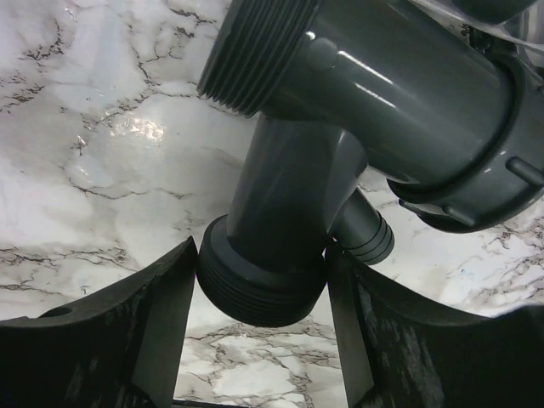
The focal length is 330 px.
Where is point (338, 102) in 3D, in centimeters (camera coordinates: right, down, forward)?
(1.7, -2.7, 8.6)

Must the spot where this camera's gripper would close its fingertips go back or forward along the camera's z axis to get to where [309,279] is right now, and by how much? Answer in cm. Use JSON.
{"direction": "back", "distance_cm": 2.4}

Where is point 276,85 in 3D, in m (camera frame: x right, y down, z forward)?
(0.001, -0.030, 0.083)

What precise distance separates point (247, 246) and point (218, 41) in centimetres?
6.6

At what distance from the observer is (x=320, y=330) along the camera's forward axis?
21.9 cm

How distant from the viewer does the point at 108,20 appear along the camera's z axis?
127 millimetres

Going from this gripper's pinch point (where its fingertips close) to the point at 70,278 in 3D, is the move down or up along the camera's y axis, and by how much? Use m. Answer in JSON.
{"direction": "down", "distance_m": 0.019}

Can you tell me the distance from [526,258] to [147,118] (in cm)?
23.8

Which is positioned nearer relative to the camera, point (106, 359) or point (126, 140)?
point (106, 359)

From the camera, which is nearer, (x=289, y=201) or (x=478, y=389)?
(x=478, y=389)

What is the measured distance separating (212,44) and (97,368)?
0.121m

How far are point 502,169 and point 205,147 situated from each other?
115 millimetres

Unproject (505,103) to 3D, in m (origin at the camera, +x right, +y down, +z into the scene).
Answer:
(0.064, -0.028, 0.091)

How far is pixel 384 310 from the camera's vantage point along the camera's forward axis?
0.244 feet

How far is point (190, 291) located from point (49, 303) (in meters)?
0.106

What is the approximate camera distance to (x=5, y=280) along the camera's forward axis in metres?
0.174

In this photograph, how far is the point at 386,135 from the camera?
9.1 centimetres

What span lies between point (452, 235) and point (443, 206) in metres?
0.108

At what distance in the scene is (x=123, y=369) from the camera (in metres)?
0.076

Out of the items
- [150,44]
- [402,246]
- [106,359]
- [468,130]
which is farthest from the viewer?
[402,246]

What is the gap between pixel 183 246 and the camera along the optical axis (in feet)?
0.438

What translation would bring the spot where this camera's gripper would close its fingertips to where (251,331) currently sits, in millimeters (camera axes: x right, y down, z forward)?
(-9, 60, 63)

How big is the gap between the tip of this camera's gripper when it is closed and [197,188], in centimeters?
4.4

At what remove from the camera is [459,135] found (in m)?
0.090

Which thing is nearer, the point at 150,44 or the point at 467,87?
the point at 467,87

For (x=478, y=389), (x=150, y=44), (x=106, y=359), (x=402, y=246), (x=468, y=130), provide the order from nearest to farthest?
(x=478, y=389) < (x=106, y=359) < (x=468, y=130) < (x=150, y=44) < (x=402, y=246)

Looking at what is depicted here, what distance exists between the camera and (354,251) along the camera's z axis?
13.8 cm
